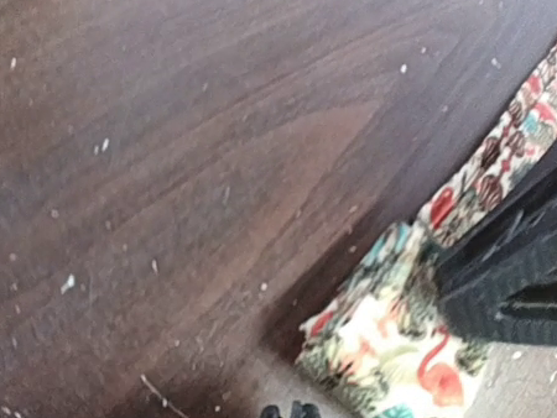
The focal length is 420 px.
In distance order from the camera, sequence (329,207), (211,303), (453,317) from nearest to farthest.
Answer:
(453,317), (211,303), (329,207)

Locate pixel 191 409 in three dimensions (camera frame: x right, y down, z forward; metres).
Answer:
(-0.025, 0.058, 0.108)

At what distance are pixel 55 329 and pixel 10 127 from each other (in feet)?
0.240

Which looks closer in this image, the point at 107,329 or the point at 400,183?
the point at 107,329

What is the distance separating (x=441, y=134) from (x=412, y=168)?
1.01 inches

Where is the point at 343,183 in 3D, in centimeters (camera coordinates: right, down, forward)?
(2.3, -0.9, 14.6)

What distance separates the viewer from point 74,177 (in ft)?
0.411

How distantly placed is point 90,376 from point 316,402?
2.64 inches

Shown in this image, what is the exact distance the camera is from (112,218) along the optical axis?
0.123 meters

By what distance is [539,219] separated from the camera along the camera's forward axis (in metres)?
0.087

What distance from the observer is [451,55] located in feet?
0.619

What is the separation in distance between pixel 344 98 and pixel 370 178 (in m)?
0.036

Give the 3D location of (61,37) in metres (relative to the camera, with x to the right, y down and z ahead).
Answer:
(-0.088, -0.069, 0.144)

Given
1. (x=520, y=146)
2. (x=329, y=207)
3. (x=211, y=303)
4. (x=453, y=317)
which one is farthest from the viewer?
(x=520, y=146)

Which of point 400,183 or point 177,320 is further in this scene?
point 400,183

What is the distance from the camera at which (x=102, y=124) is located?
5.27 inches

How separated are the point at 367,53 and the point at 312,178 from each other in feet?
0.233

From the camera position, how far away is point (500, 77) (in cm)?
19.3

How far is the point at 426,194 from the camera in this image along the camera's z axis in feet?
0.501

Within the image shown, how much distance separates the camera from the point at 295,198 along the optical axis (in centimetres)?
14.0

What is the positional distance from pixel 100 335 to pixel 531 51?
10.58 inches

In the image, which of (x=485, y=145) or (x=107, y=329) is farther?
(x=485, y=145)

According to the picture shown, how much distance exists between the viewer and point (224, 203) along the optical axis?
13.3cm
